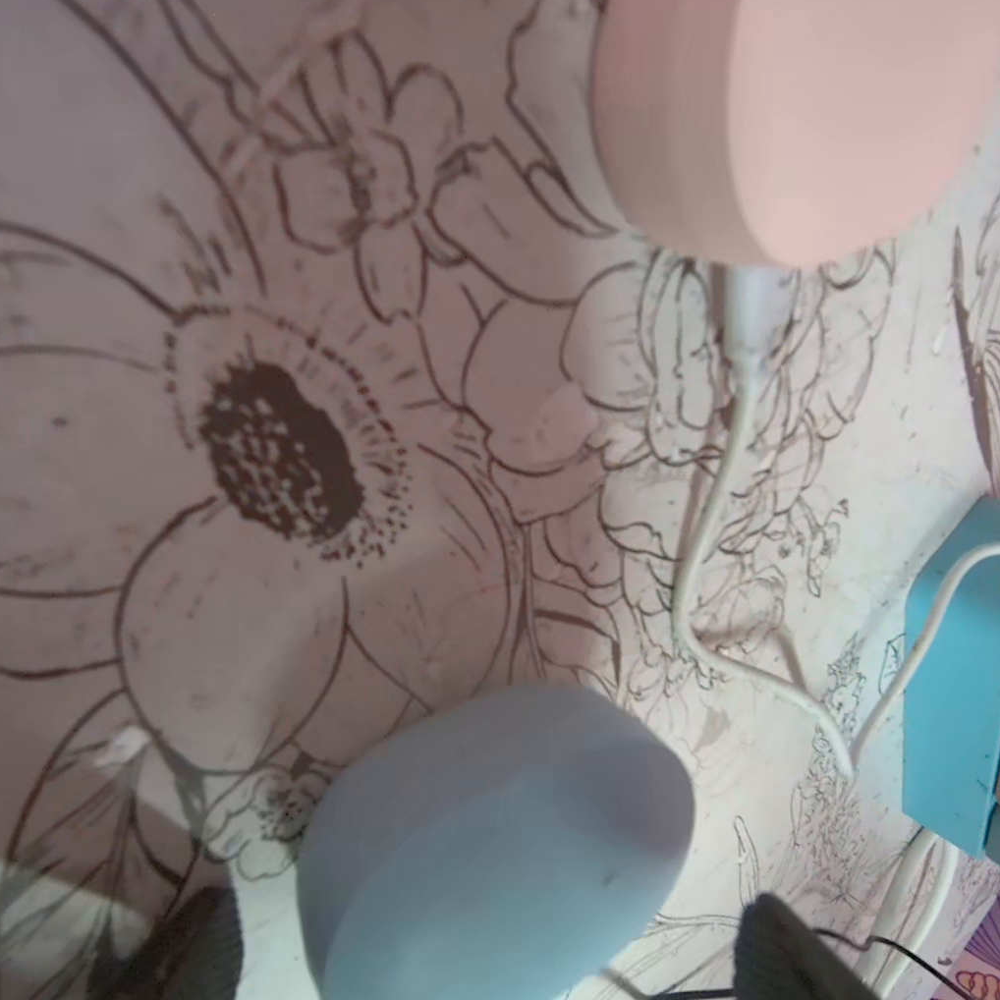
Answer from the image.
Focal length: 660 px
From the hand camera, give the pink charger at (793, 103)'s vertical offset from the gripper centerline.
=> Up: 9.7cm.
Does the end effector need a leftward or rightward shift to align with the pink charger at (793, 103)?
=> Right.
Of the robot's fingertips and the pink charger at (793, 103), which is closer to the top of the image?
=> The pink charger at (793, 103).
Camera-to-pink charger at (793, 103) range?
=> 7.1cm.
